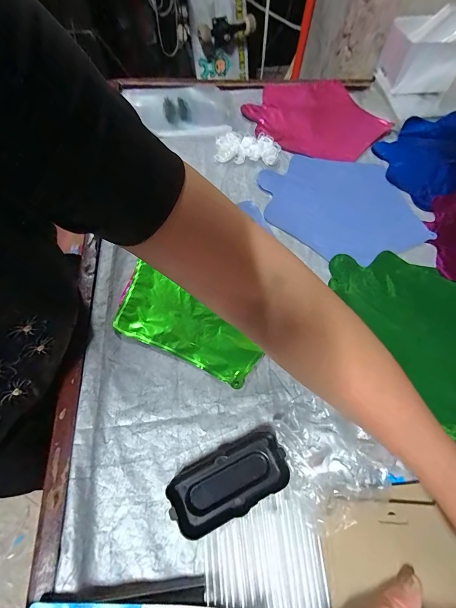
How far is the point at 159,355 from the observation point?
35.8 centimetres

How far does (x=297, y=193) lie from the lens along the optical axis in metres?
0.50

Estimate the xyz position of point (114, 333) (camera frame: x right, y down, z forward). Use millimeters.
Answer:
(-133, 35, 361)

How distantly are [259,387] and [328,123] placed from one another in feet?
1.67

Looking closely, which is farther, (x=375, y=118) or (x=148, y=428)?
(x=375, y=118)

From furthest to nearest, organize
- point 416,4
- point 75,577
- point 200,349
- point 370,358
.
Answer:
point 416,4 > point 200,349 > point 75,577 > point 370,358

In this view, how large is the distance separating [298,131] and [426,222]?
27.1cm

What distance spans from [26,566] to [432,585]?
98.4 cm

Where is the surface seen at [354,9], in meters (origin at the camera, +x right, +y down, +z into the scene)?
(0.224, -0.520, 0.543)

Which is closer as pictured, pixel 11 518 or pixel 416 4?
pixel 416 4

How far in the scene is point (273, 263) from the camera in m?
0.23

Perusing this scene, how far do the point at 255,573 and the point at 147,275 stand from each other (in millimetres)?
329

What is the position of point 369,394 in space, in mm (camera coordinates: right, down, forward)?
(105, 67, 228)

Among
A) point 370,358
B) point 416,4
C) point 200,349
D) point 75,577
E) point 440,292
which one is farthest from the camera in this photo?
point 416,4

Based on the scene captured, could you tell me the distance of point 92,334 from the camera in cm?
35.5

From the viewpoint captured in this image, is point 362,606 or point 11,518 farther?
point 11,518

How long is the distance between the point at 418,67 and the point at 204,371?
0.66 meters

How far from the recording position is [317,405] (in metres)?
0.34

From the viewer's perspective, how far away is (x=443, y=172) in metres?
0.54

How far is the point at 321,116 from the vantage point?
58.2cm

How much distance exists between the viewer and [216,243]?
0.681 feet

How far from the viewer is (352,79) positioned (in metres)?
0.62

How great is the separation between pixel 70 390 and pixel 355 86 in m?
0.74
